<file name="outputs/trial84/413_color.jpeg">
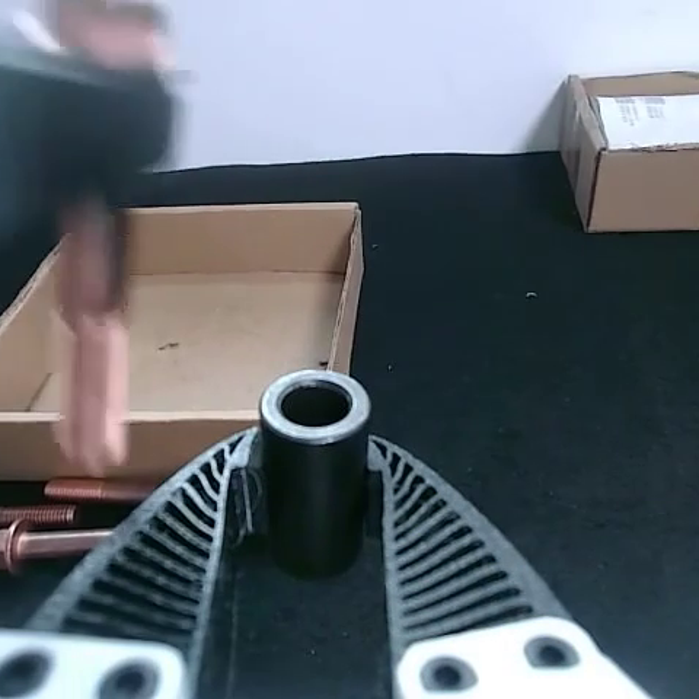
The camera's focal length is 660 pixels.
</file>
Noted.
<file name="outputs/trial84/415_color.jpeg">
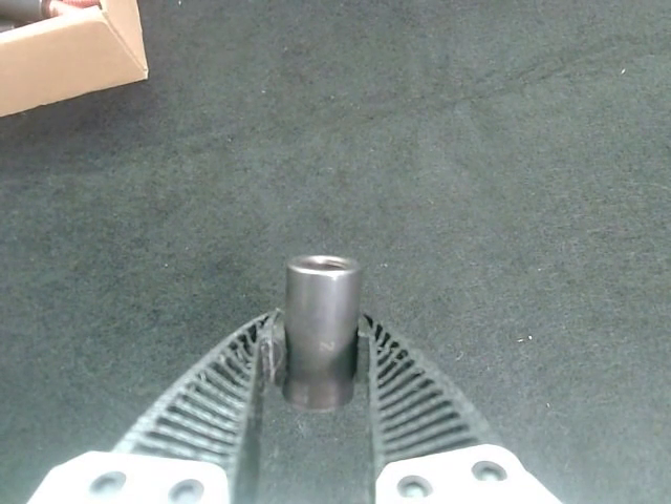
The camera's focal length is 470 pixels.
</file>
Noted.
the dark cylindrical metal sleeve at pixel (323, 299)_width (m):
0.018
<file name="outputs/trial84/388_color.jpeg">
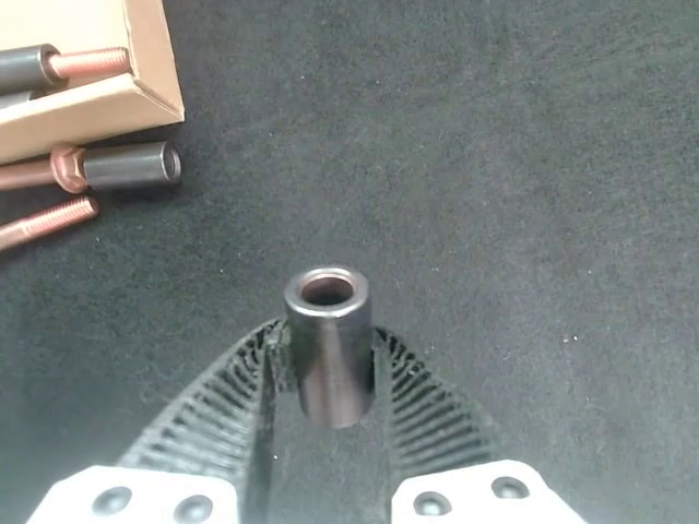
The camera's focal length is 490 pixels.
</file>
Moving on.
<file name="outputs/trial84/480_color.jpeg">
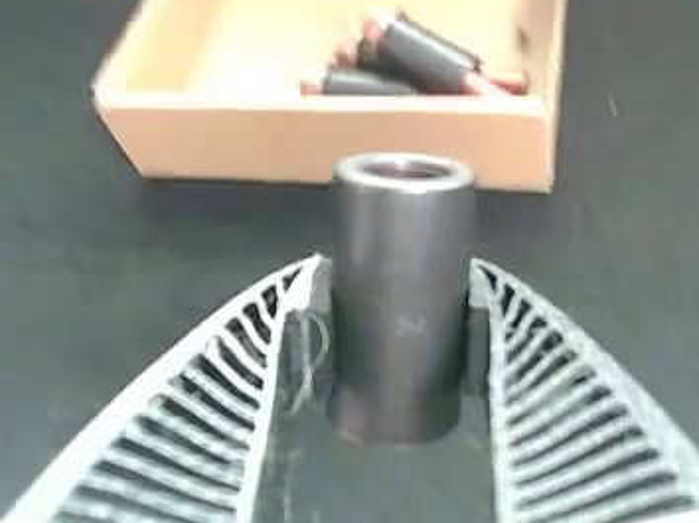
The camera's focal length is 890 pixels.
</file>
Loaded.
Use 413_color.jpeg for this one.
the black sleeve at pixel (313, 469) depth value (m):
0.112
